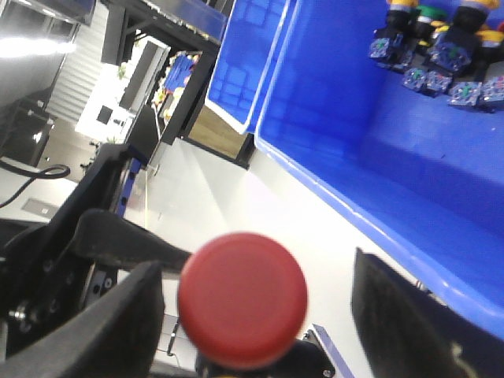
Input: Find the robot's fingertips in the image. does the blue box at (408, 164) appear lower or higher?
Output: higher
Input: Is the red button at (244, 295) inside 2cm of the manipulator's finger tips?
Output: yes
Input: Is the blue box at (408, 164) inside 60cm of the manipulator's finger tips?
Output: yes
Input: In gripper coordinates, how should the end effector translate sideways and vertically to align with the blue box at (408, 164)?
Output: 18.8cm right, 7.9cm down
